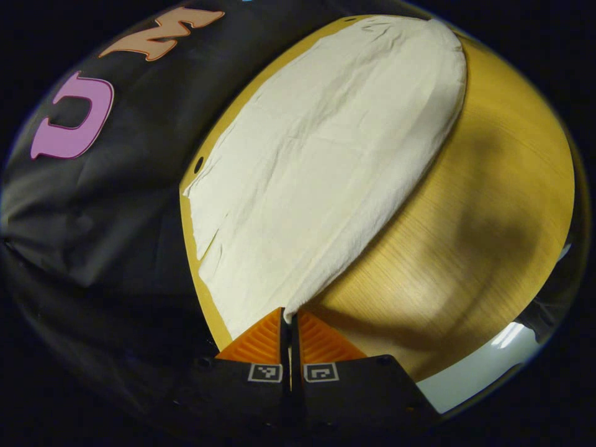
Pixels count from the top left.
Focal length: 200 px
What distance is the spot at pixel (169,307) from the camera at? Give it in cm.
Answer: Around 54.5 cm.
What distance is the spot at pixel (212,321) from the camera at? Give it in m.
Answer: Depth: 0.243 m.
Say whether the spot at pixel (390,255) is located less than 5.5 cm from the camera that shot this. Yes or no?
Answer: no
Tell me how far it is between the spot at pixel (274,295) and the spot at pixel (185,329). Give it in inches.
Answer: It's about 22.8 in.
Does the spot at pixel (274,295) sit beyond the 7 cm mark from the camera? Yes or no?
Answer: yes
